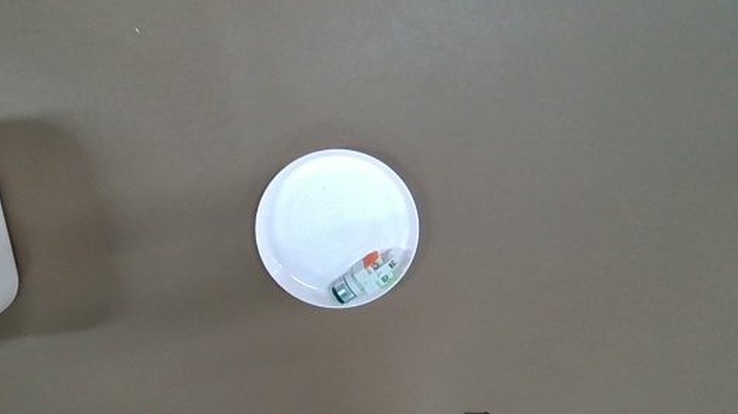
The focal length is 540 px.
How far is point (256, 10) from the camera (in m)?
0.574
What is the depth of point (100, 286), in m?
0.647
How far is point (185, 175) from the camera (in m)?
0.616
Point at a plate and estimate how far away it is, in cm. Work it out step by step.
Location: (335, 207)
Edges: (255, 228), (418, 228)
Size in pixels = 418 - 255 = 163 px
Actual size ≈ 18.4 cm
Depth = focal length * actual size / size in pixels = 540 * 18.4 / 163 = 61.0 cm
